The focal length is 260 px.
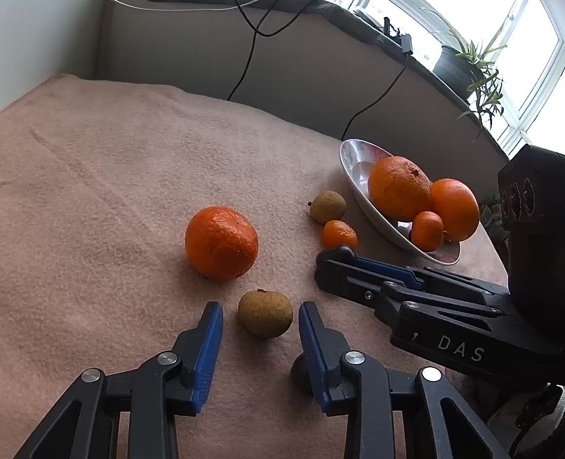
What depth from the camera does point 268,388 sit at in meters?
0.109

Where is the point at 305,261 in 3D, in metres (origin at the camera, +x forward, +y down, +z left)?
(0.178, 0.022, -0.016)

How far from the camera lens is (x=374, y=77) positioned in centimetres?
41.9

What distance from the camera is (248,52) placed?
0.357 metres

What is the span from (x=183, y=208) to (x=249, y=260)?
6.5cm

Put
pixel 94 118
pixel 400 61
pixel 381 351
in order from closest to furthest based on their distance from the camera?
pixel 381 351 → pixel 94 118 → pixel 400 61

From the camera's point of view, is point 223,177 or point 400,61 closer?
point 223,177

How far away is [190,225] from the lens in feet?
0.419

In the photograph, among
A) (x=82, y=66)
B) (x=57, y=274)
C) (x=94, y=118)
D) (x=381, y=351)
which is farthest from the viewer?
(x=82, y=66)

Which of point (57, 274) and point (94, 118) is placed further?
point (94, 118)

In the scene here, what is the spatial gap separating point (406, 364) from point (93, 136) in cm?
30.3

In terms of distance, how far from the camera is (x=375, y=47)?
37.2 cm

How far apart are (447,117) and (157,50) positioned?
632 mm

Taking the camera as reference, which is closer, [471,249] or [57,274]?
[57,274]

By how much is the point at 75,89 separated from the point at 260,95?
0.308m

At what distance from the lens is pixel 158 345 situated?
10.1 cm

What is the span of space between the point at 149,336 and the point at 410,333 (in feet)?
0.377

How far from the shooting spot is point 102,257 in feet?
0.374

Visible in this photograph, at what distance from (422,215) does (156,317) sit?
225 millimetres

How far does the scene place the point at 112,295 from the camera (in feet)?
0.344

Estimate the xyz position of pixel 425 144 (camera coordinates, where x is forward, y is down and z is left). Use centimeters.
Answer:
(55.6, -21.4, -36.1)

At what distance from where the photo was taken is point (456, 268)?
28.1 cm

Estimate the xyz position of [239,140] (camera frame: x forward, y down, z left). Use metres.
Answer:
(0.239, -0.086, 0.040)
